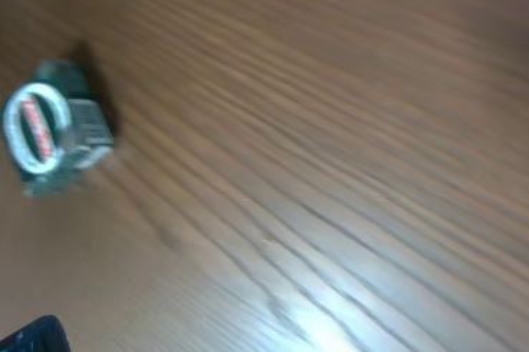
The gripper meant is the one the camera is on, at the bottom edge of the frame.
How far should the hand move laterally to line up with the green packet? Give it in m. It comes to 0.15 m to the left.
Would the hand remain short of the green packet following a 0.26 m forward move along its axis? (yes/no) No
